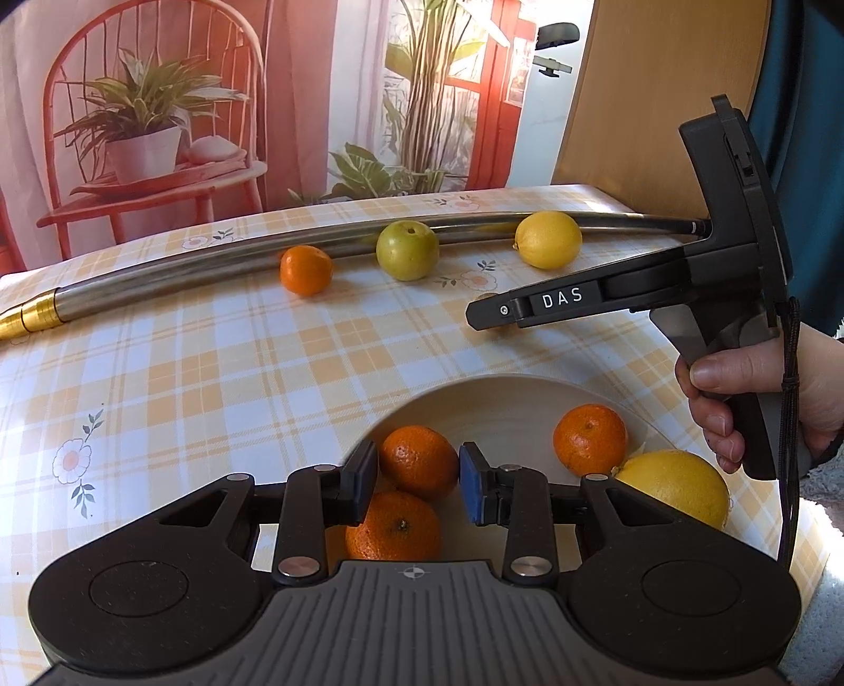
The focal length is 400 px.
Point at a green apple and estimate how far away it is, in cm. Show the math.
Pixel: (409, 246)
Opposite edges: (376, 250), (438, 250)
Size in pixels = 438 - 376 = 62 px
Actual size ≈ 4.7 cm
Distance from the camera = focal length * actual size / size in pixels = 400 * 4.7 / 62 = 30.3 cm
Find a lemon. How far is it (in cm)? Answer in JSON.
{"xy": [549, 239], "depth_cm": 31.3}
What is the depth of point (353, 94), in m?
0.565
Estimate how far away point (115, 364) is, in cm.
21.1
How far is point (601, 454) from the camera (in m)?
0.172
